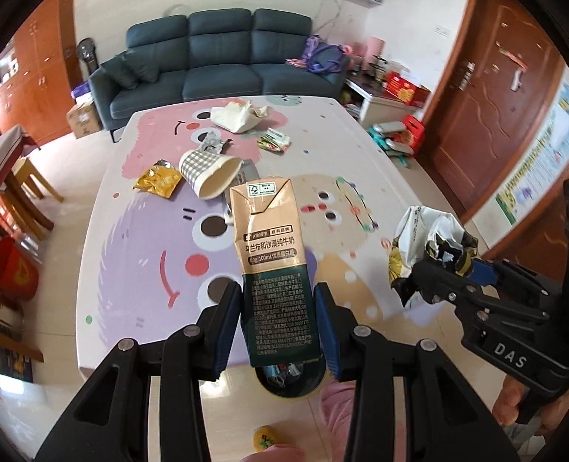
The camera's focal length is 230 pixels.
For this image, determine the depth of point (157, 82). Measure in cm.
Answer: around 130.3 cm
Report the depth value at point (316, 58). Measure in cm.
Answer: around 170.1 cm
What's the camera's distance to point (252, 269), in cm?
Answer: around 11.0 cm
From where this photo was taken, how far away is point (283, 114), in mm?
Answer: around 570 mm
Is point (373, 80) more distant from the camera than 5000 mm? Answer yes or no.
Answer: no
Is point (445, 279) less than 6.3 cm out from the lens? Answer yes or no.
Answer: no
